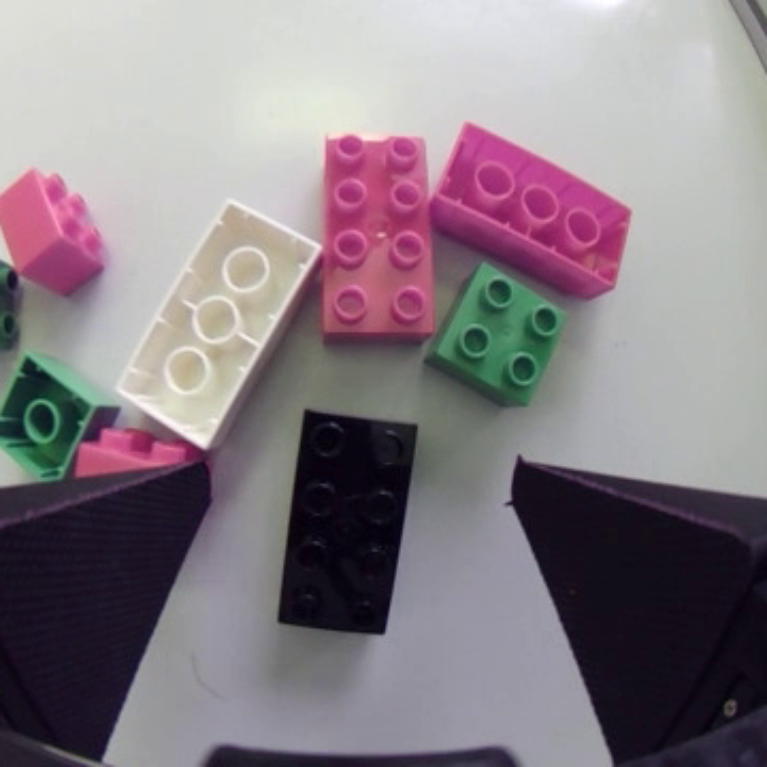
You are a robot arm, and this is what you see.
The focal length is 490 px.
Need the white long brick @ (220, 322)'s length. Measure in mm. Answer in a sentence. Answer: A ruler laid along the white long brick @ (220, 322) would read about 63 mm.
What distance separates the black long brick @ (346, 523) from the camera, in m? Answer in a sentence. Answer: The z-distance from the camera to the black long brick @ (346, 523) is 0.123 m.
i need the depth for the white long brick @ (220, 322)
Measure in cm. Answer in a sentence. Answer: In this image, the depth of the white long brick @ (220, 322) is roughly 13.0 cm.
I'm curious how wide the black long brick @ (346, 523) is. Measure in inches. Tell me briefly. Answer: The black long brick @ (346, 523) is approximately 1.2 in in width.
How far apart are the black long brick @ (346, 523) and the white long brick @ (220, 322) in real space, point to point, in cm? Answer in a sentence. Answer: The straight-line distance between the black long brick @ (346, 523) and the white long brick @ (220, 322) is 6.4 cm.
